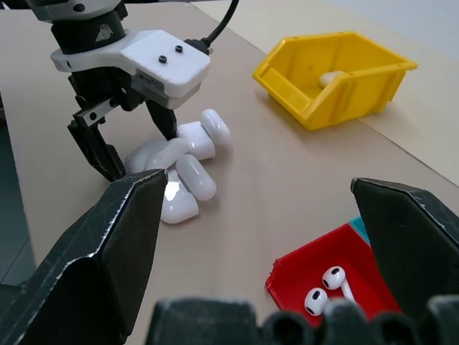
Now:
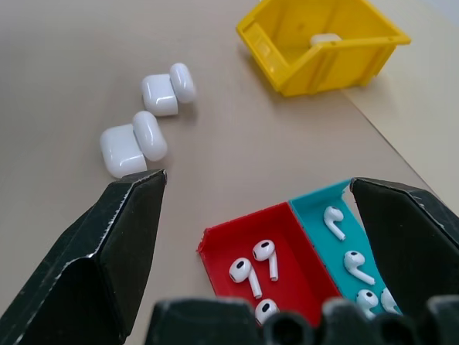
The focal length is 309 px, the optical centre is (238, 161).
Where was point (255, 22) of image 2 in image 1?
[270, 67]
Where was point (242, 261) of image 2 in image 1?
[317, 291]
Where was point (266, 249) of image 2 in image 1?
[337, 276]
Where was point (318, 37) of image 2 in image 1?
[327, 75]
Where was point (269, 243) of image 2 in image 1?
[339, 269]
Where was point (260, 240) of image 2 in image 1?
[329, 267]
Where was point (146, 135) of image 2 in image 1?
[194, 176]
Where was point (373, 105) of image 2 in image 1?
[394, 129]
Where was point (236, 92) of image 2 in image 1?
[263, 131]
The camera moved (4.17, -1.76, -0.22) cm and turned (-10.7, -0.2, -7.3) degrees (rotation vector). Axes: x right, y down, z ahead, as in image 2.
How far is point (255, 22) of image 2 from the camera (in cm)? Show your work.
Match in image 1: (270, 67)
Lens distortion: small
Without the rotation = (270, 67) rotated by (10.7, 0.2, 7.3) degrees = (290, 5)
Shift in x = 290 - 255 = 35 px
Pixels from centre = 290 - 238 = 52 px
Depth = (focal length × move right - pixels from centre × move ahead) / shift = (309 × 4.17 - 52 × (-0.22)) / 35 = (1288.53 - (-11.44)) / 35 = 1299.97 / 35 = 37.1 cm
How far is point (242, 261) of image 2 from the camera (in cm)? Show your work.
Match in image 1: (317, 291)
Lens distortion: small
Without the rotation = (317, 291) rotated by (10.7, 0.2, 7.3) degrees = (301, 236)
Shift in x = 301 - 242 = 59 px
Pixels from centre = 301 - 238 = 63 px
Depth = (focal length × move right - pixels from centre × move ahead) / shift = (309 × 4.17 - 63 × (-0.22)) / 59 = (1288.53 - (-13.86)) / 59 = 1302.39 / 59 = 22.1 cm
